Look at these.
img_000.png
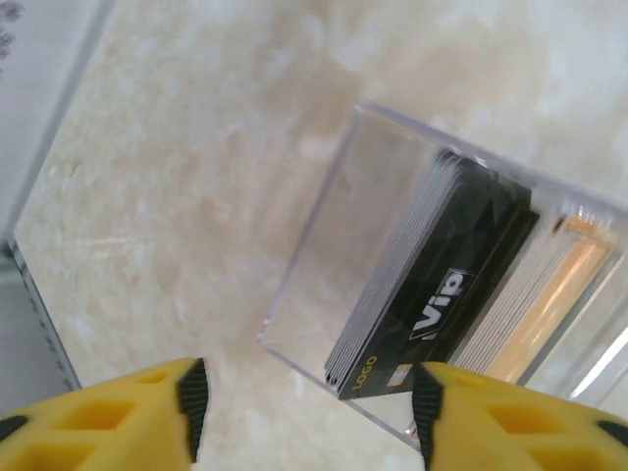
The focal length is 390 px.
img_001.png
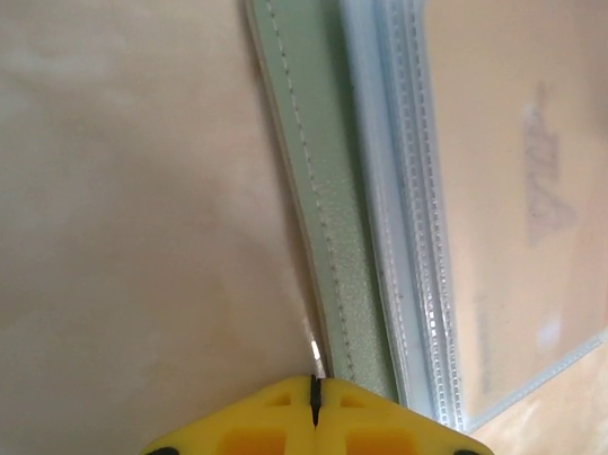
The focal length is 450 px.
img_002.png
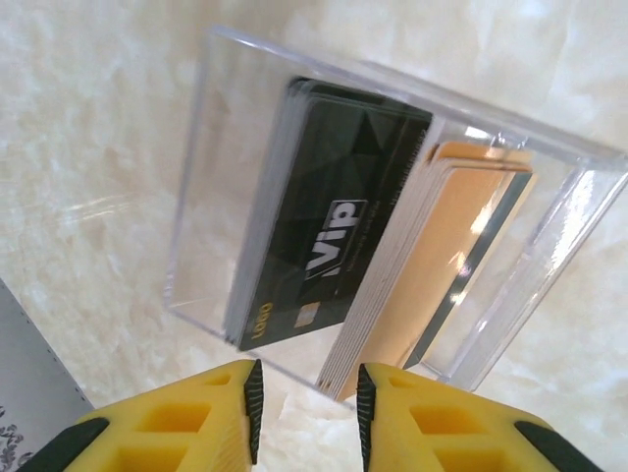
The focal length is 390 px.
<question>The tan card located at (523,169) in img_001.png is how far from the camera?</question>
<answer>Around 3.6 in.</answer>
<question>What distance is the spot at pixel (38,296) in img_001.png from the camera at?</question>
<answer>Around 2.7 in.</answer>
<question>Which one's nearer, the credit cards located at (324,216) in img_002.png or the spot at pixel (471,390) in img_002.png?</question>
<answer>The credit cards located at (324,216) in img_002.png.</answer>
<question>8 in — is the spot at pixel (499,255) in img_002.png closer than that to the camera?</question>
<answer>Yes.</answer>
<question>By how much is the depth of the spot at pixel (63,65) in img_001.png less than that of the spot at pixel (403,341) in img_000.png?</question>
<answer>2.8 in.</answer>
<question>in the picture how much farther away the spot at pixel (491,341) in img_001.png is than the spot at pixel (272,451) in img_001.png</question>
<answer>Around 1.0 in.</answer>
